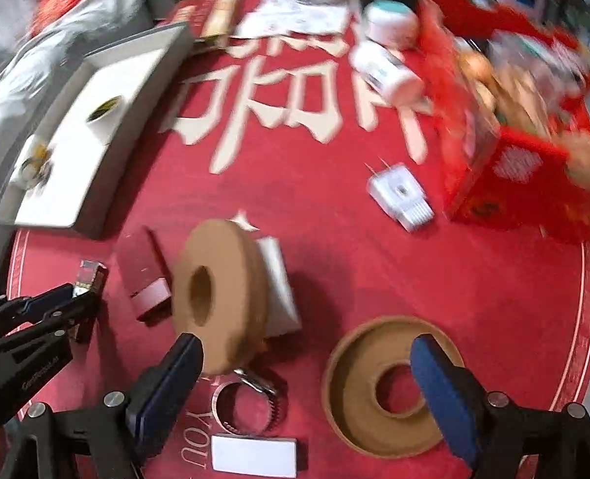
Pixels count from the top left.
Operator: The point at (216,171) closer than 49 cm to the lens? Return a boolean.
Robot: true
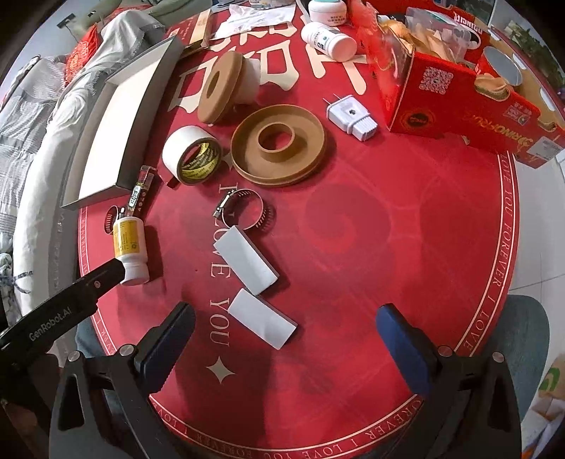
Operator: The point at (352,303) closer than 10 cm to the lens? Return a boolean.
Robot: false
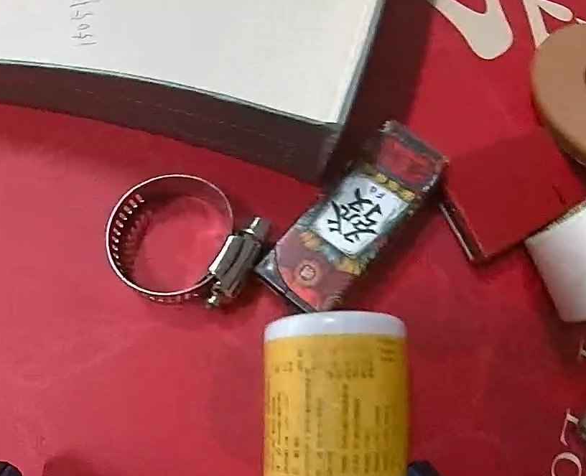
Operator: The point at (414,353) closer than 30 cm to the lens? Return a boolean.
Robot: true
